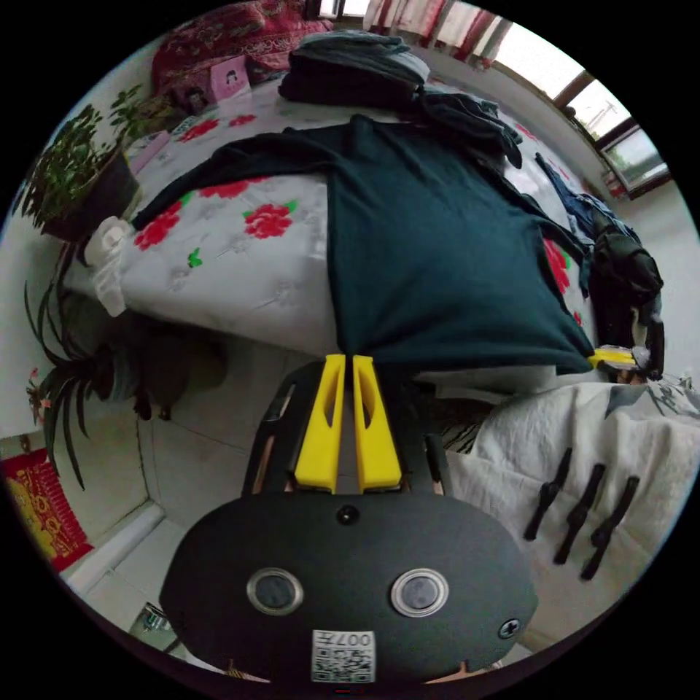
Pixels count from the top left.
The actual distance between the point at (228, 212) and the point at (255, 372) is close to 99.3 centimeters.
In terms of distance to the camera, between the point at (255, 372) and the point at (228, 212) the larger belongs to the point at (255, 372).
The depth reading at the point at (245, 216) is 29.1 centimeters.
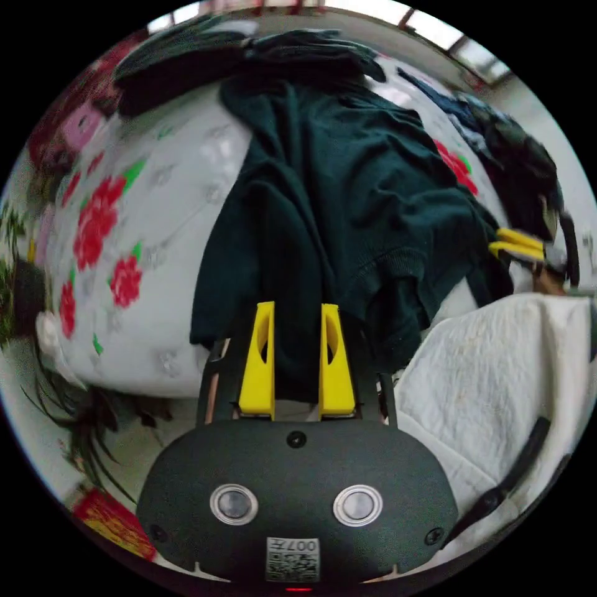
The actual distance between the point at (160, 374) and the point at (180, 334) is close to 7.9 centimeters.
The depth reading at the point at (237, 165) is 22.0 centimeters.
